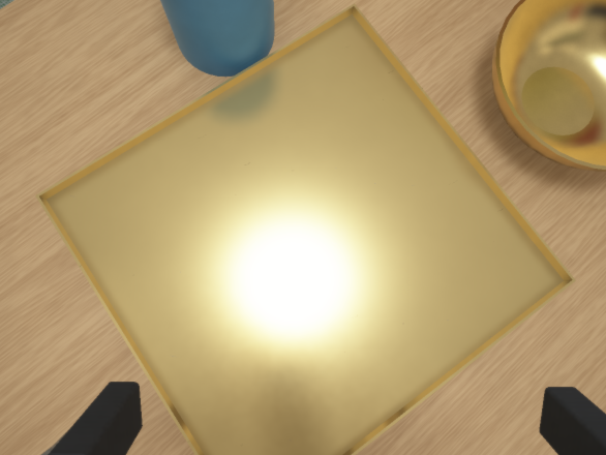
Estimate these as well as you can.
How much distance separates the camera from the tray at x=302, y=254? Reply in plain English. The camera is 32.1 centimetres from the tray at x=302, y=254.
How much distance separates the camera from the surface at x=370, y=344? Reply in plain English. The camera is 31.0 centimetres from the surface at x=370, y=344.
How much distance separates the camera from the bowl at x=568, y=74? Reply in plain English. The camera is 36.3 centimetres from the bowl at x=568, y=74.
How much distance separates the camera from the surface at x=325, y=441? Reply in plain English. The camera is 29.5 centimetres from the surface at x=325, y=441.
